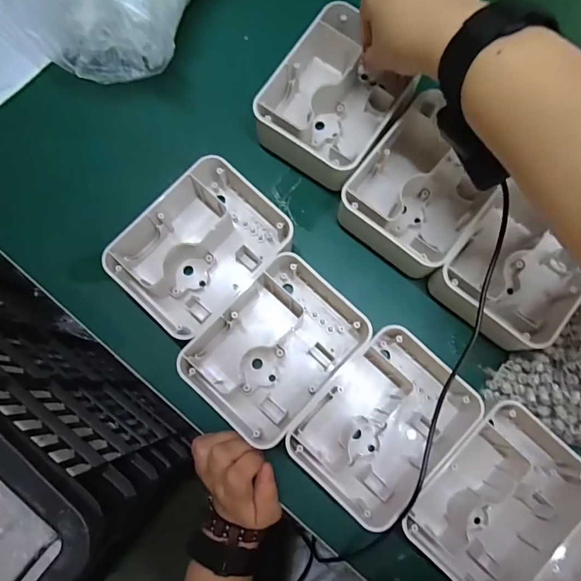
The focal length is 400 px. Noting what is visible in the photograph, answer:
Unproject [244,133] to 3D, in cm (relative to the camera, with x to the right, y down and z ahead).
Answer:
(-4.3, -14.5, 39.5)

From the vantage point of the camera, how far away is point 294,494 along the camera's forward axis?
0.315 meters

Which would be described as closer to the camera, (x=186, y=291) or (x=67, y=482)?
(x=67, y=482)

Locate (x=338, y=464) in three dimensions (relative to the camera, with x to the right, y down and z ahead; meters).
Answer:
(0.039, 0.141, 0.311)

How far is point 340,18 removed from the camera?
0.363 meters

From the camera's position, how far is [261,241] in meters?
0.355

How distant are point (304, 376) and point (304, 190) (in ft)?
0.543

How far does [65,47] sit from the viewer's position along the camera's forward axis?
36.1 centimetres

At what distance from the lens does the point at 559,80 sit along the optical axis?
20.1 centimetres

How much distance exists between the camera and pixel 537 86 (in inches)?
8.07

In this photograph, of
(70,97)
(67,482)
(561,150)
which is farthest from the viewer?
(70,97)

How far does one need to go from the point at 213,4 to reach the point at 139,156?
156 mm

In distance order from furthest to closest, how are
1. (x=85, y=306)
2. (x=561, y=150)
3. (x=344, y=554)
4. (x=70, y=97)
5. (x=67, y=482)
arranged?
1. (x=70, y=97)
2. (x=85, y=306)
3. (x=344, y=554)
4. (x=67, y=482)
5. (x=561, y=150)

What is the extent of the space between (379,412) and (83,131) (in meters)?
0.375

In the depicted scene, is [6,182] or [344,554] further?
[6,182]

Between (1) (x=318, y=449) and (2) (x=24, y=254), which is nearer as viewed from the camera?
(1) (x=318, y=449)

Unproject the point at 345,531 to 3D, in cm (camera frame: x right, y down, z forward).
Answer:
(4.5, 19.6, 30.9)

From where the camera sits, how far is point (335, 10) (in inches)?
14.10

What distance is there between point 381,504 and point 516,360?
0.160m

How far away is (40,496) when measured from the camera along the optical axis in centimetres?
23.3

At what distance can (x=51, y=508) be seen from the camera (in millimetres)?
232

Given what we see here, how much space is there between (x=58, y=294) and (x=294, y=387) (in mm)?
220

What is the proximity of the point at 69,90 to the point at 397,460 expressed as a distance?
17.64 inches
